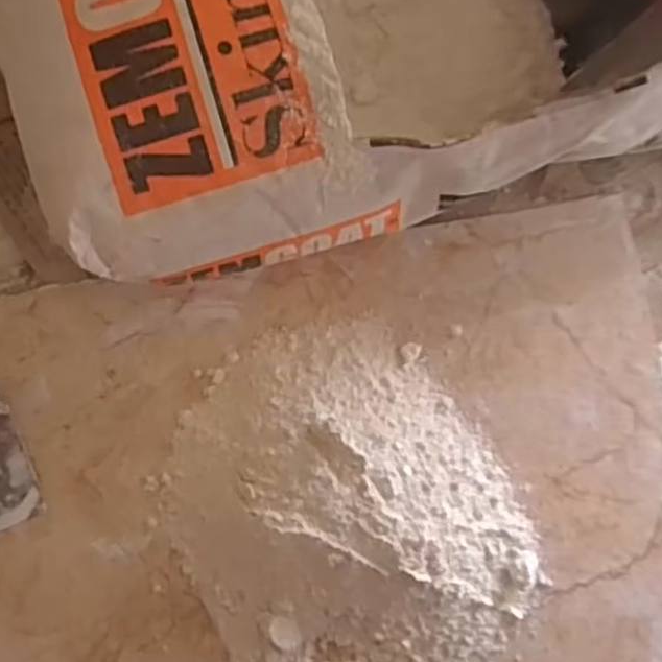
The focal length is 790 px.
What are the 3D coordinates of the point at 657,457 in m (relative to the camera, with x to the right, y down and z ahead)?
(0.203, 0.079, 0.546)

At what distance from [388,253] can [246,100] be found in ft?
0.545

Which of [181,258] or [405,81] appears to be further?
[405,81]

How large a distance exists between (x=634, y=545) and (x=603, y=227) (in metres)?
0.205

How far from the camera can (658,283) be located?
22.23 inches

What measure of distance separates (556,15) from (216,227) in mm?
257

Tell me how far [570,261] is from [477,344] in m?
0.084

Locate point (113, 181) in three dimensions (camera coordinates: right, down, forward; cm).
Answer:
(-11.1, -7.7, 38.8)

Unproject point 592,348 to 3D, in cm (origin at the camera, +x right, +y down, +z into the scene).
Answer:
(16.4, 0.9, 54.3)

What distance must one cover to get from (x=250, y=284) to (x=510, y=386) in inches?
7.03

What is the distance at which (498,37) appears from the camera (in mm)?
462

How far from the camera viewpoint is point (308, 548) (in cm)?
45.8

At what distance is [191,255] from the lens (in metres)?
0.413

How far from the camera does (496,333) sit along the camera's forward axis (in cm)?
53.0

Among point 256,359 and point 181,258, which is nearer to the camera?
point 181,258

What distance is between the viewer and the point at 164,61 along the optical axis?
0.382 meters

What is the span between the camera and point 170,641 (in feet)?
1.580

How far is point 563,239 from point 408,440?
0.171m

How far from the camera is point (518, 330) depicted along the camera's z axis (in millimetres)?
534

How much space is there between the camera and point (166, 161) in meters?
0.390

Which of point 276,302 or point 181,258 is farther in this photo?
point 276,302
